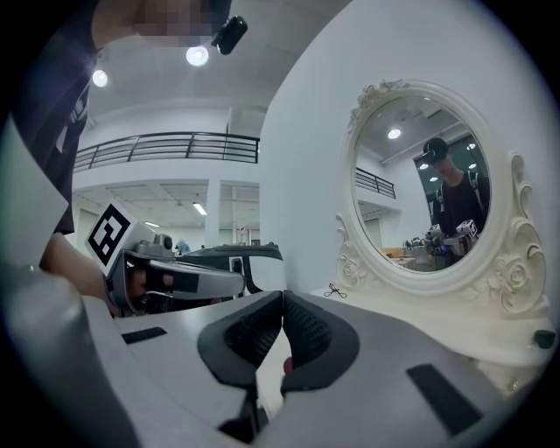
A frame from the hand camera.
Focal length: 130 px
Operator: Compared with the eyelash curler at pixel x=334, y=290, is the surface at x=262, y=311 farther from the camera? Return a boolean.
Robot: false
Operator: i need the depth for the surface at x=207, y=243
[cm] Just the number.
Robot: 212.2
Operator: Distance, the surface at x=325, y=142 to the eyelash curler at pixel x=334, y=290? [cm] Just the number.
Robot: 74.4
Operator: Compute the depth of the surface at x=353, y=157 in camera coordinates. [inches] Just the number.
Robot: 19.2
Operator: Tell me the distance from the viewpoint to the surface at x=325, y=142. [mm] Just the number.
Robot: 648
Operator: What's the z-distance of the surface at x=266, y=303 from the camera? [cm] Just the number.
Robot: 8.7
